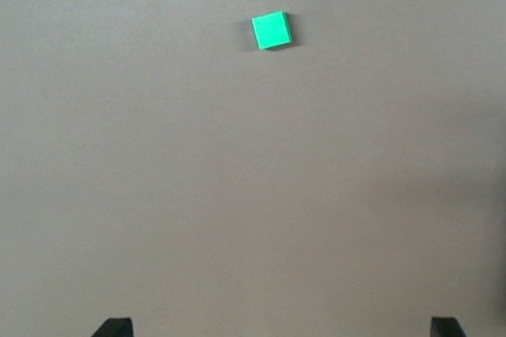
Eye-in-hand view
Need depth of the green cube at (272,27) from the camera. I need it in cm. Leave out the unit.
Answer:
54.8
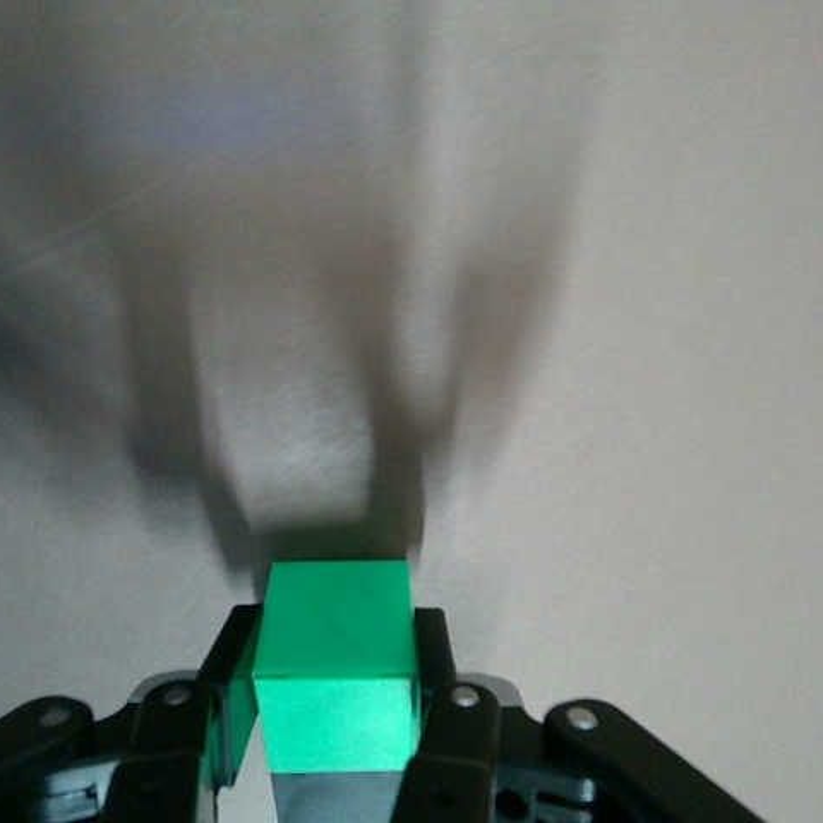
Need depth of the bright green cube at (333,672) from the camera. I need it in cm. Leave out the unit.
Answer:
13.1
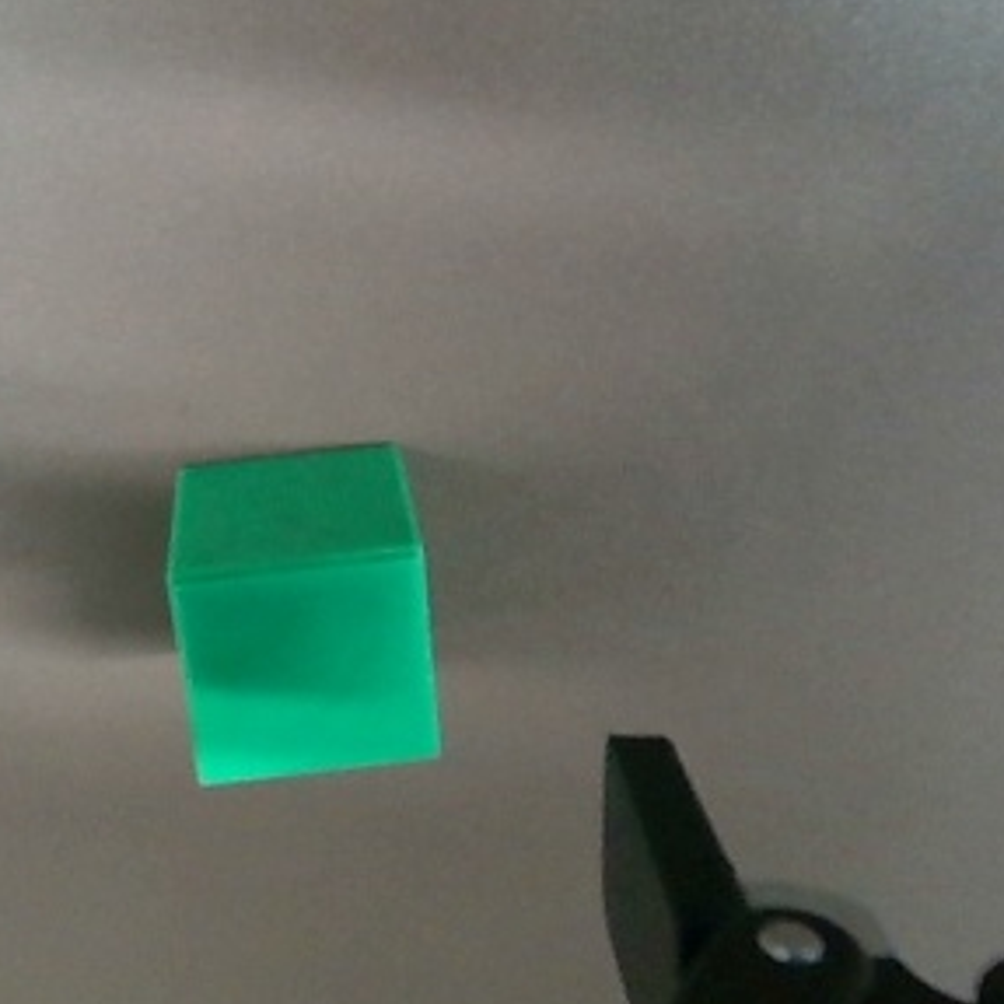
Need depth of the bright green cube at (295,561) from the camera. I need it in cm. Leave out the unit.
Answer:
17.7
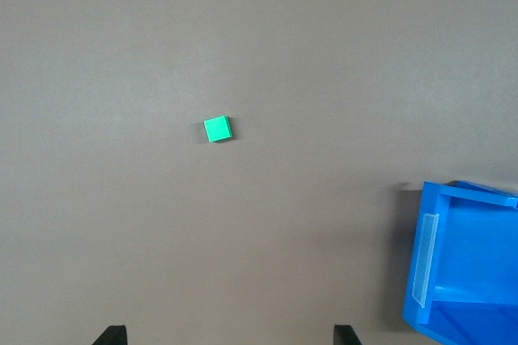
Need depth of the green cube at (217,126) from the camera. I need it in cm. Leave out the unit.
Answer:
55.4
